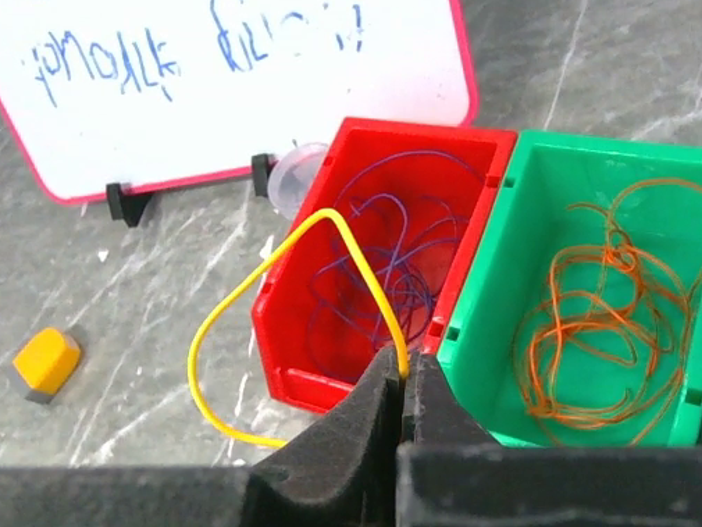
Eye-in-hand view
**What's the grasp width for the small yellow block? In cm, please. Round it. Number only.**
5

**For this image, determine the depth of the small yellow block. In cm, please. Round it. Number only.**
48

